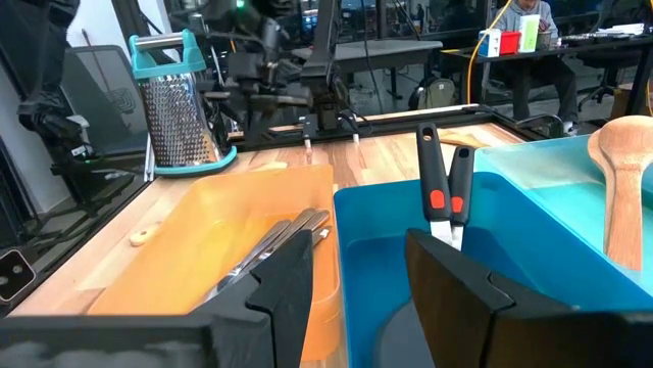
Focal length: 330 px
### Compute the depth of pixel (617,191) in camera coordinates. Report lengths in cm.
32.1 cm

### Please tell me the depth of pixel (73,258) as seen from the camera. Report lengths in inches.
17.1 in

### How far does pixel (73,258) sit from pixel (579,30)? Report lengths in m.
3.711 m

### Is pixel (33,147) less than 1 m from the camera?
No

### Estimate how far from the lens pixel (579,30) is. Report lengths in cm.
282.2 cm

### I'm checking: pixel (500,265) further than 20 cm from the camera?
Yes

